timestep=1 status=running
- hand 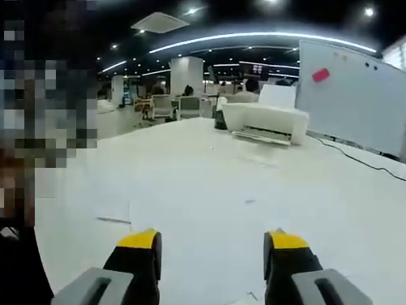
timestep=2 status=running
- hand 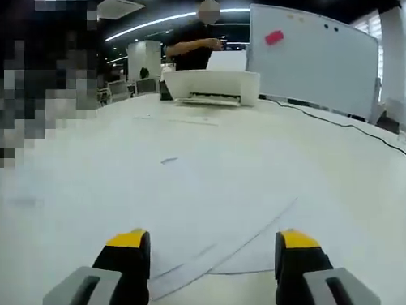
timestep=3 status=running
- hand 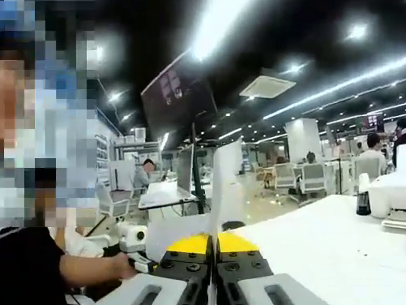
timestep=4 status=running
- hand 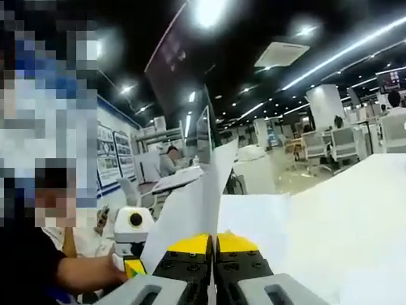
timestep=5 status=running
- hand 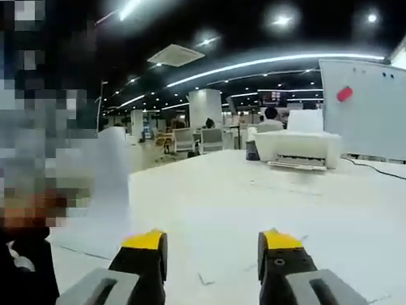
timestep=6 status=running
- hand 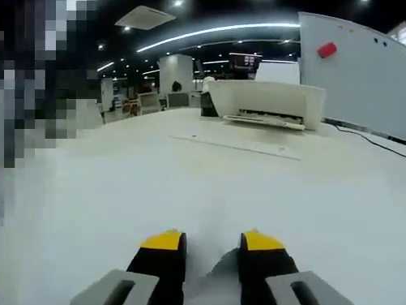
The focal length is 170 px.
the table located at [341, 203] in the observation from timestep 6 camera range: 0.14 m
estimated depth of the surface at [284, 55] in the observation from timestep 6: 4.31 m
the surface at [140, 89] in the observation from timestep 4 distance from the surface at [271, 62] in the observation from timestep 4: 2.95 m
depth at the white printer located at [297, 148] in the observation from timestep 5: 0.69 m
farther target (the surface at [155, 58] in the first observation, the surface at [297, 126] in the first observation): The surface at [155, 58] in the first observation
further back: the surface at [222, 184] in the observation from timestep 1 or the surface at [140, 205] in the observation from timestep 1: The surface at [222, 184] in the observation from timestep 1
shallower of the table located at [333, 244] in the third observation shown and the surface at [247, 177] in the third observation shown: The table located at [333, 244] in the third observation shown
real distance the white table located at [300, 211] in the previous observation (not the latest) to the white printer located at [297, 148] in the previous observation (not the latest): 0.45 m
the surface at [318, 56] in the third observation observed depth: 2.19 m
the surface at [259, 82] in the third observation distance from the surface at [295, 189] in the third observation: 2.25 m
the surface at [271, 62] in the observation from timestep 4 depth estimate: 2.95 m
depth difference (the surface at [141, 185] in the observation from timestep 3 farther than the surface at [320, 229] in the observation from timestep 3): 2.88 m
